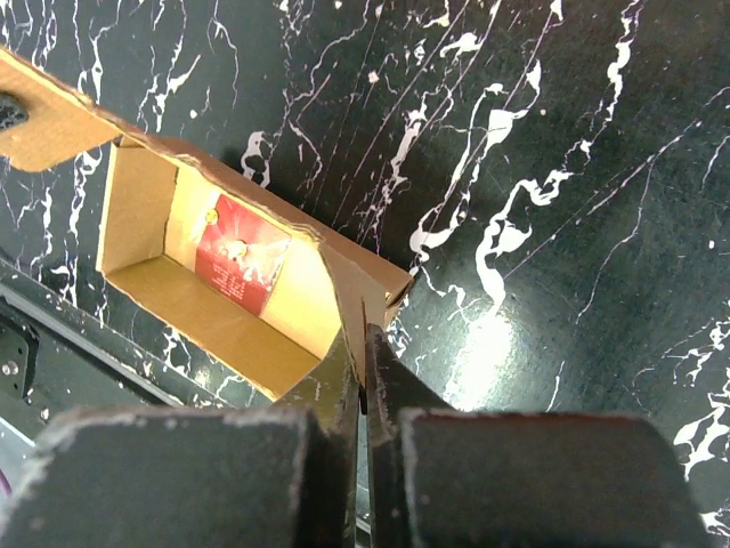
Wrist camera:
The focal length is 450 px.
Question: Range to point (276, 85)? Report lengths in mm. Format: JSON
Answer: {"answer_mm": 287}

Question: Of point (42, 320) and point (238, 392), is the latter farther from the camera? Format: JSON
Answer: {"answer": false}

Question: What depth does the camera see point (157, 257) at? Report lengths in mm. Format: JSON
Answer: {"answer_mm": 329}

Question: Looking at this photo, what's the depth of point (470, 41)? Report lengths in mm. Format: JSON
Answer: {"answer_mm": 241}

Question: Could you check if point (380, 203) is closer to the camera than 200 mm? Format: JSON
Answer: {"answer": false}

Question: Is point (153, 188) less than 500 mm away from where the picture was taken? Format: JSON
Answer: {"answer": true}

